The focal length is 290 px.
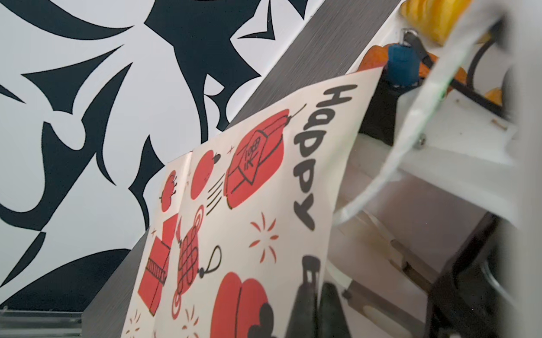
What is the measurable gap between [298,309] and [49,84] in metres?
0.46

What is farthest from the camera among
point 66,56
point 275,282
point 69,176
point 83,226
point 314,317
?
point 83,226

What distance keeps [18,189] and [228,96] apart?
1.024ft

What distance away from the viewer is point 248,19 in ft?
1.52

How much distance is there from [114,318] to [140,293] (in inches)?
12.41

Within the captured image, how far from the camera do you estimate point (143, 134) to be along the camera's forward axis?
1.618ft

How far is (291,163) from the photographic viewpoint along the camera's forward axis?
0.396 ft

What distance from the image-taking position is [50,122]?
0.43 m

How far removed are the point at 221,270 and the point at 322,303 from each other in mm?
63

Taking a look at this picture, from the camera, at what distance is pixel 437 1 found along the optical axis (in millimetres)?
253

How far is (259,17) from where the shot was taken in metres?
0.47

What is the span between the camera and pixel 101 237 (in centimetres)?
55.8

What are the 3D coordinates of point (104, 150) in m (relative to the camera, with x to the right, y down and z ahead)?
(-0.247, -0.030, 0.482)

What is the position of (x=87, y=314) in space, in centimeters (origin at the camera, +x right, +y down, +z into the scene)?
(-29.9, 22.4, 56.7)

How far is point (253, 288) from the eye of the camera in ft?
0.37

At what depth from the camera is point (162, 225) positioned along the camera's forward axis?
0.781ft

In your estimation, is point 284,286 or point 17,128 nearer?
point 284,286

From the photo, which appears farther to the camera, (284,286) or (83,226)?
(83,226)

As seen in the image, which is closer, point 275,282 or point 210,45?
point 275,282

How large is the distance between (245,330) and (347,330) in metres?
0.05

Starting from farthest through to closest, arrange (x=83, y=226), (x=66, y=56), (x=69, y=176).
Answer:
(x=83, y=226)
(x=69, y=176)
(x=66, y=56)

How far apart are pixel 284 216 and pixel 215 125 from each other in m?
0.44

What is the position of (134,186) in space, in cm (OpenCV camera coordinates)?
(-22.2, 2.3, 53.2)
